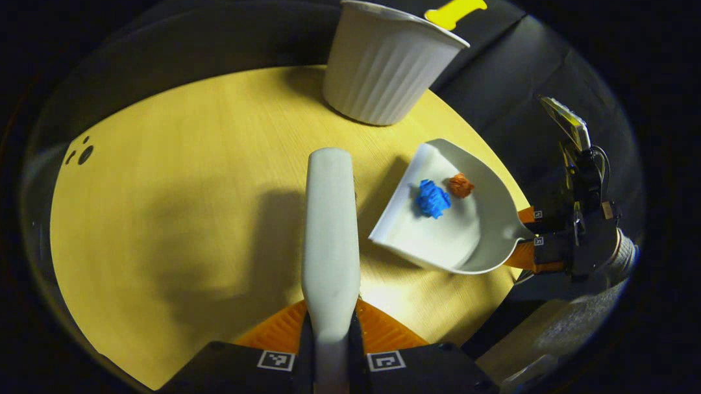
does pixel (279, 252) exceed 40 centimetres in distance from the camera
No
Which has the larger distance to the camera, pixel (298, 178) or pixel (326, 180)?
pixel (298, 178)
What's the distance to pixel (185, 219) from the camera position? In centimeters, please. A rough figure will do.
19
